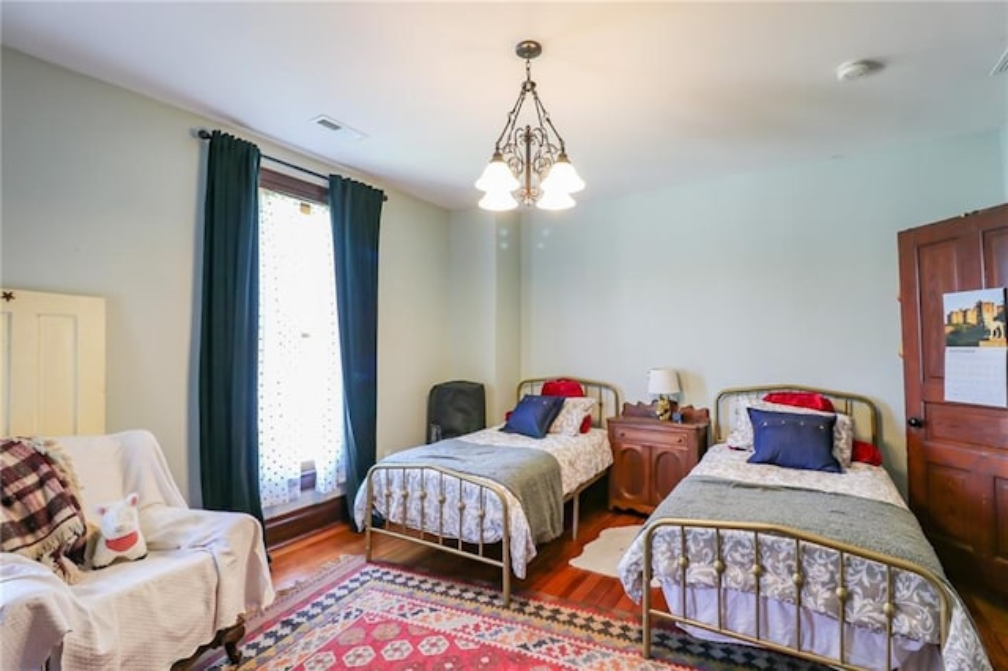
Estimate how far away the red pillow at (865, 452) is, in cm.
317.2
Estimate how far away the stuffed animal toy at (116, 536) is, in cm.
186.7
